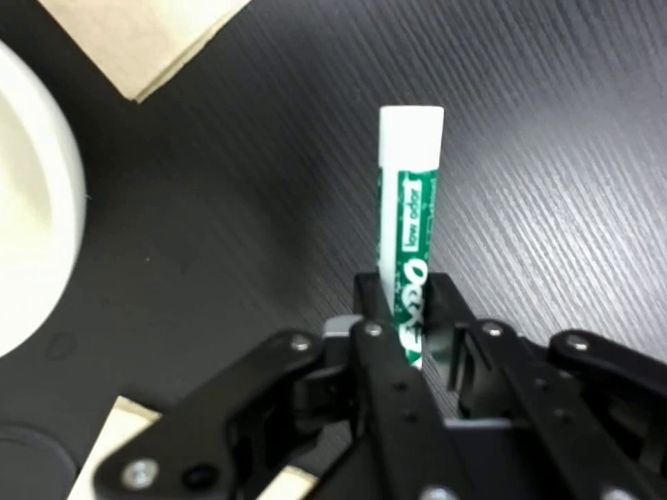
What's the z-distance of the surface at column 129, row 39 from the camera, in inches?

7.3 inches

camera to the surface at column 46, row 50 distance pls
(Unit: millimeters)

188 millimeters

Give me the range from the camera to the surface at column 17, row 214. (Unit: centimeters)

19.4 centimeters

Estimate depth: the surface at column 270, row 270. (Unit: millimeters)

228 millimeters

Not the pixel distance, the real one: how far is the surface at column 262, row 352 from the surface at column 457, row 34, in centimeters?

14.8 centimeters

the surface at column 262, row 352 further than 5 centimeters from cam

yep

